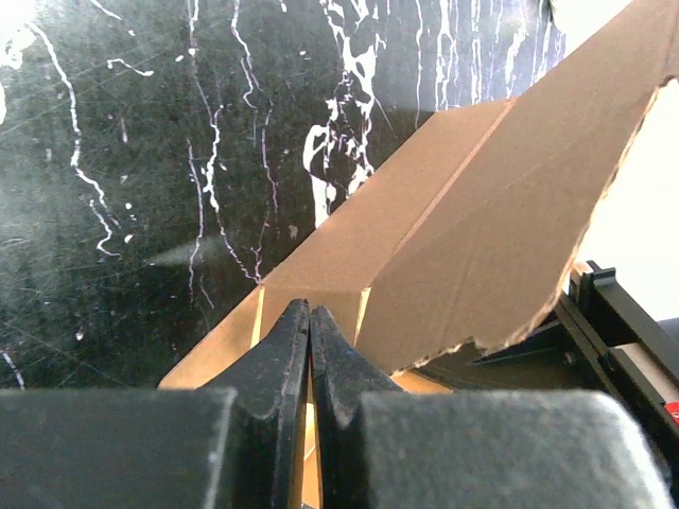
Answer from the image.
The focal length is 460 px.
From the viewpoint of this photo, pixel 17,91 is 4in away.
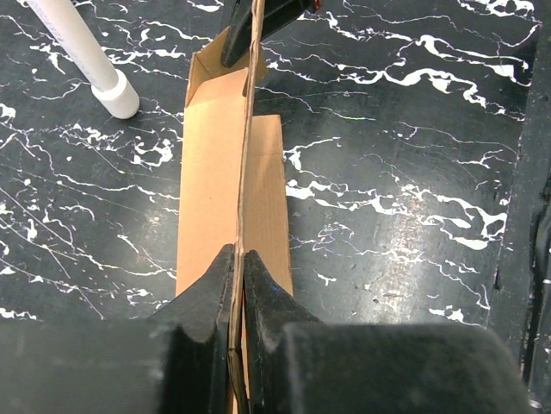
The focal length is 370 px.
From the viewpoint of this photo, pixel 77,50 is 11in away.
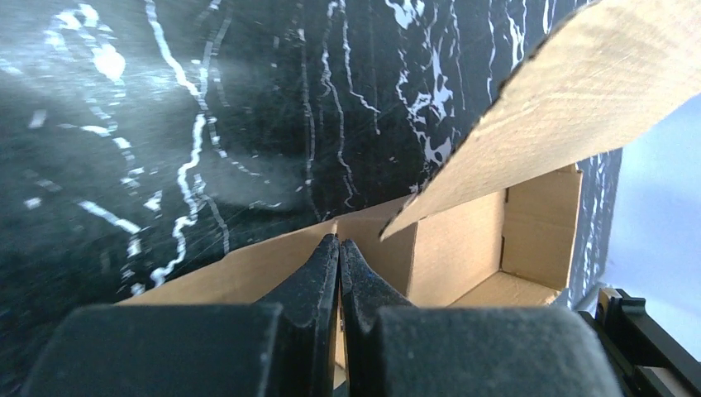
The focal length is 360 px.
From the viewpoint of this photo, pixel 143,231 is 4in away.
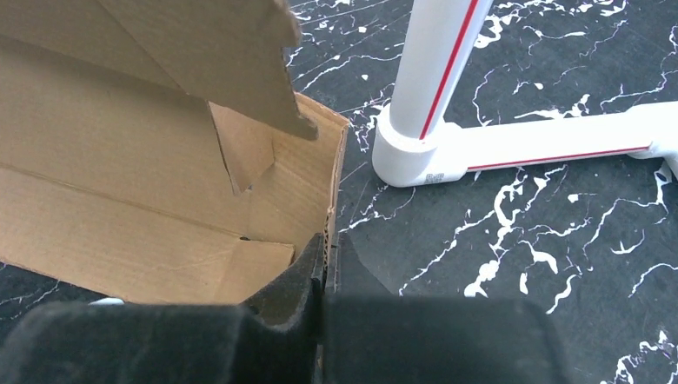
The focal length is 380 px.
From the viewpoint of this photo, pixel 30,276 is 8in away.
